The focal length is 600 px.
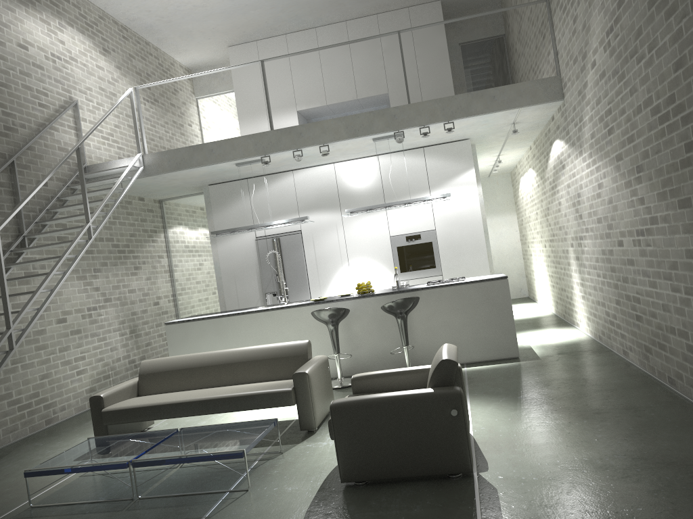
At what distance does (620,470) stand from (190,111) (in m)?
11.1

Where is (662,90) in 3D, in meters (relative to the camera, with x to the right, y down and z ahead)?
(2.19, -1.17, 4.16)

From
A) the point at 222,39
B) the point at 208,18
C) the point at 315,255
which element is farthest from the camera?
the point at 222,39

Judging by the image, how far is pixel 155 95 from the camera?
11007 mm

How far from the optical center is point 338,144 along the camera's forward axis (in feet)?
26.5

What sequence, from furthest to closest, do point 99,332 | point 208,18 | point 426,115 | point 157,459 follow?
point 208,18, point 99,332, point 426,115, point 157,459

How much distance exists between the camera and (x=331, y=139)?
783 centimetres

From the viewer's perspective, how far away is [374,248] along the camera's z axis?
9.26 m

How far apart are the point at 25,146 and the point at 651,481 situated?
7303mm

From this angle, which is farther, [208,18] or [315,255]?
[208,18]

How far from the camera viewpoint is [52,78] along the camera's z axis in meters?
8.08

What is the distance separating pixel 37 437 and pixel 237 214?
4.39m

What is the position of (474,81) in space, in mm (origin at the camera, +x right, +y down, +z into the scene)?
(2537, -3527, 11871)

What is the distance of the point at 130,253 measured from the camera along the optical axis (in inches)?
369

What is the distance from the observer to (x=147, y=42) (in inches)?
434

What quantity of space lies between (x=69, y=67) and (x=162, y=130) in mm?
2654

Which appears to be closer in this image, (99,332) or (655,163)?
(655,163)

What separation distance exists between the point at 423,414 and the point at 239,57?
32.4 feet

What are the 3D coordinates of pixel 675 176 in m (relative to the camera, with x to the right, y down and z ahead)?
(2.28, -0.58, 4.17)

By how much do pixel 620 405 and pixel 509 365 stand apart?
210 centimetres

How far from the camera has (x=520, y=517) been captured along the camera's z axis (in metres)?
3.01

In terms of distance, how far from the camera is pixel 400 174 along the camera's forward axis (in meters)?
9.17

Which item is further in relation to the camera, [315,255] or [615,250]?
[315,255]
